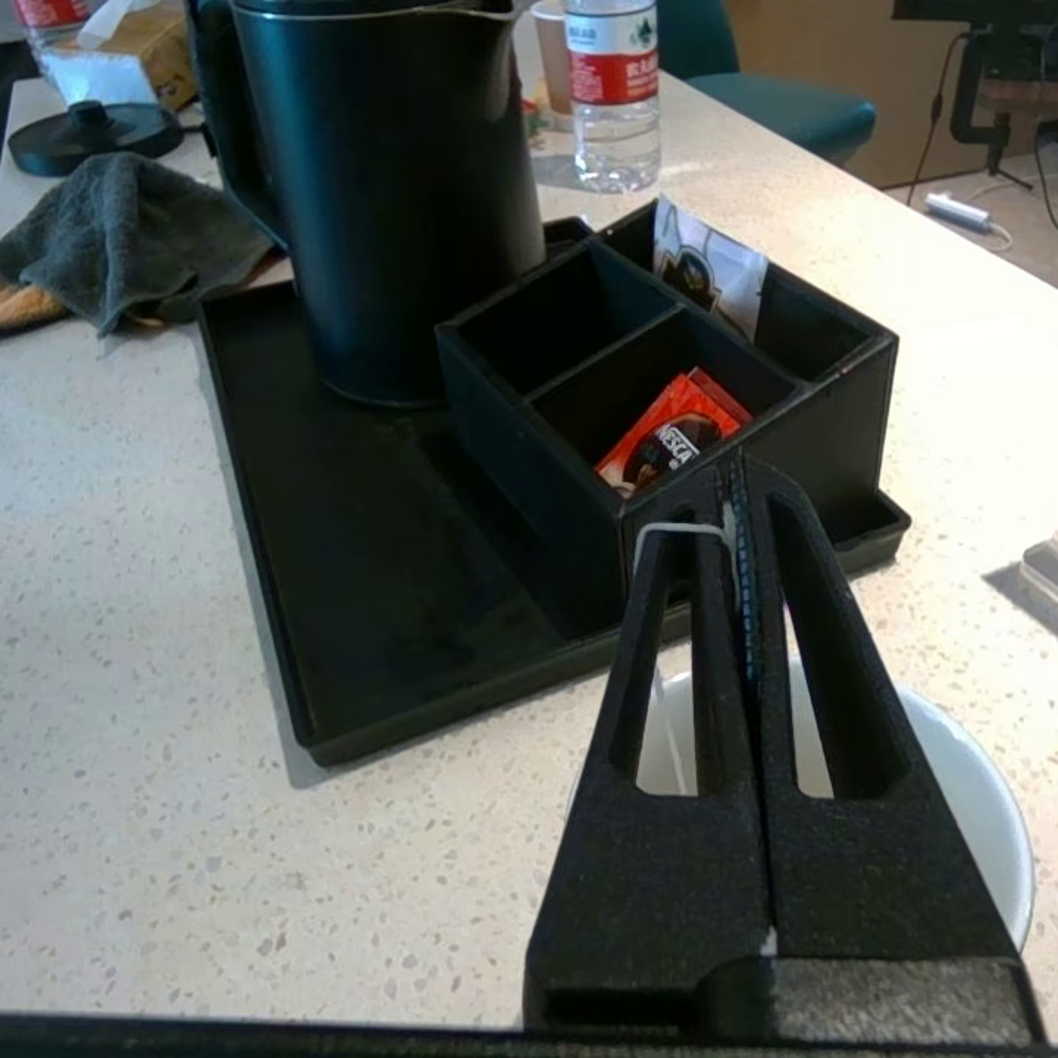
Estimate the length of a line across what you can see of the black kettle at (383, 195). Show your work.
Physical size ≈ 14.5 cm
Opposite edges: (247, 208), (532, 181)
Size in pixels = √((532 - 247)² + (208 - 181)²) = 286 px
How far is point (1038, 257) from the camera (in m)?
2.369
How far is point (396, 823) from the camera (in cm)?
30.7
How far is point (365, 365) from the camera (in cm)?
47.9
